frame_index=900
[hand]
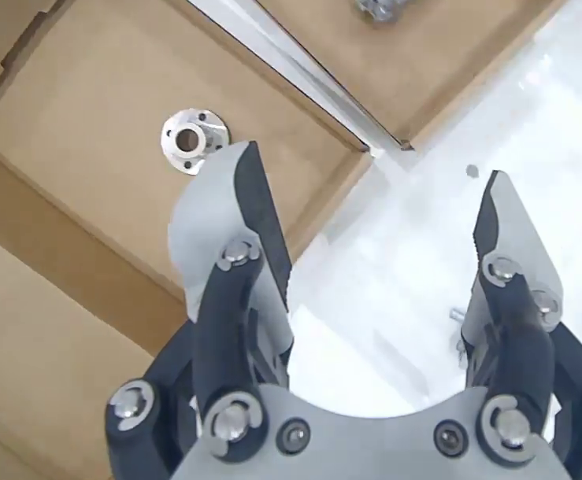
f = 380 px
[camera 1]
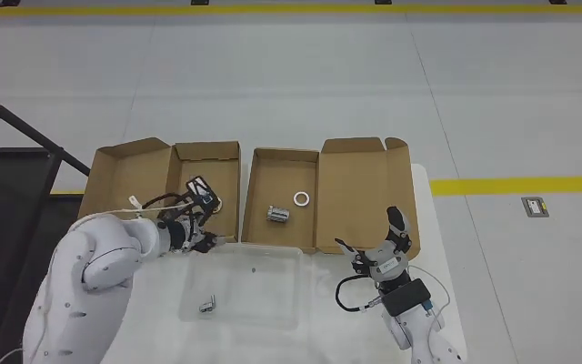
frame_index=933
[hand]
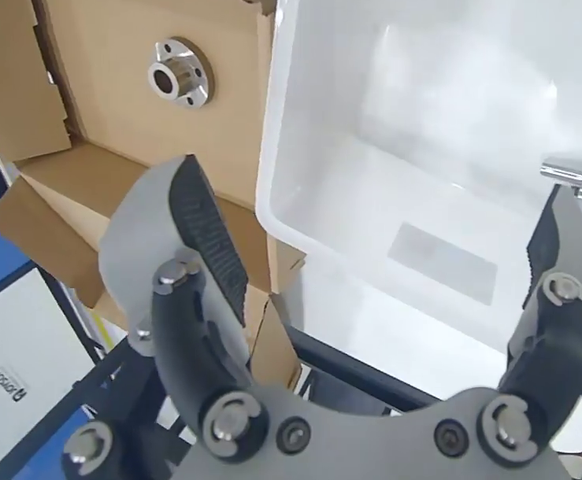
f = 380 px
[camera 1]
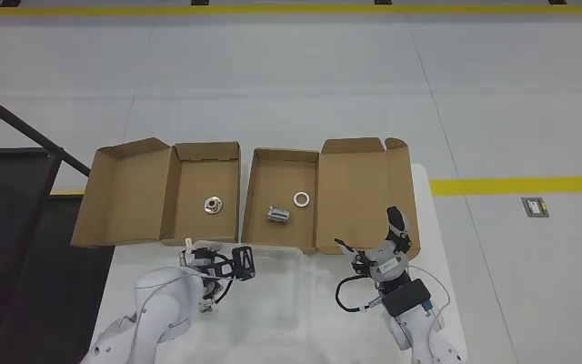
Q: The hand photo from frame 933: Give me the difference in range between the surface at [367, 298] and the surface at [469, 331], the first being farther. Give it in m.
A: 0.187 m
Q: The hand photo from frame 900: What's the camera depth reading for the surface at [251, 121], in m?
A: 0.322 m
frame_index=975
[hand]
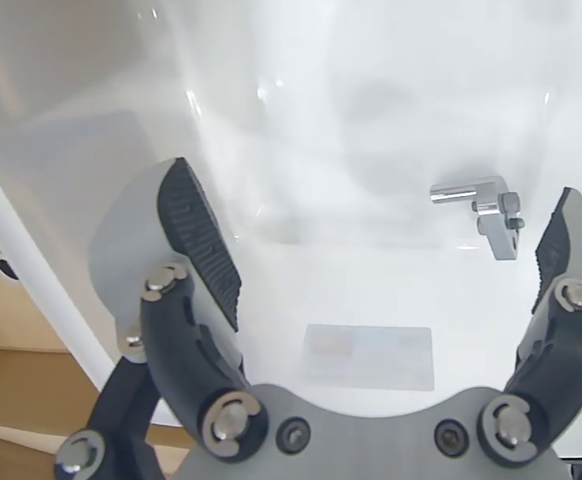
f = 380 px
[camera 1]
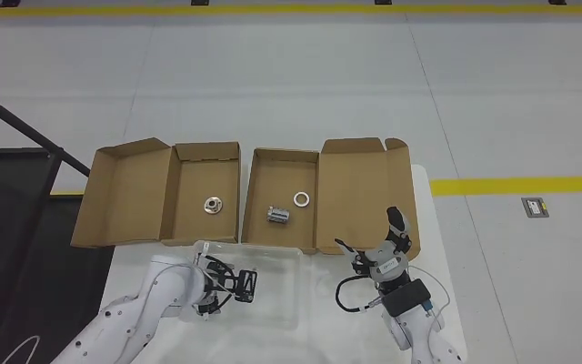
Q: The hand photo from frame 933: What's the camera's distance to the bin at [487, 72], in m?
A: 0.180 m
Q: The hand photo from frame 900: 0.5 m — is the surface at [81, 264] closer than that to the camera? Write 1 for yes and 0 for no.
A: 1
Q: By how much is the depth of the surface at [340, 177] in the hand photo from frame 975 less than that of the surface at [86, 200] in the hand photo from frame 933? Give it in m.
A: 0.183 m
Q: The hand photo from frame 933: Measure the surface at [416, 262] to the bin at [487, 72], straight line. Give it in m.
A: 0.110 m
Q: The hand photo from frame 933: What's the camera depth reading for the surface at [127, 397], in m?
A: 0.091 m
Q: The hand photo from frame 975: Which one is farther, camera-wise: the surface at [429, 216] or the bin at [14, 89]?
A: the surface at [429, 216]
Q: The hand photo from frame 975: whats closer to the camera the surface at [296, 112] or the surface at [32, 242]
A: the surface at [32, 242]
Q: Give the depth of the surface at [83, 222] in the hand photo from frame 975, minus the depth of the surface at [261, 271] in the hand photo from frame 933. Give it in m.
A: -0.162 m
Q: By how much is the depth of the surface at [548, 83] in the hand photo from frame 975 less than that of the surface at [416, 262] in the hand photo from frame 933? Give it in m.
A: 0.059 m
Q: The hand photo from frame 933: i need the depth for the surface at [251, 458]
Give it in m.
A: 0.067 m
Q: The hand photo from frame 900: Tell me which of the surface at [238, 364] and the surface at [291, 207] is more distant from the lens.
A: the surface at [291, 207]
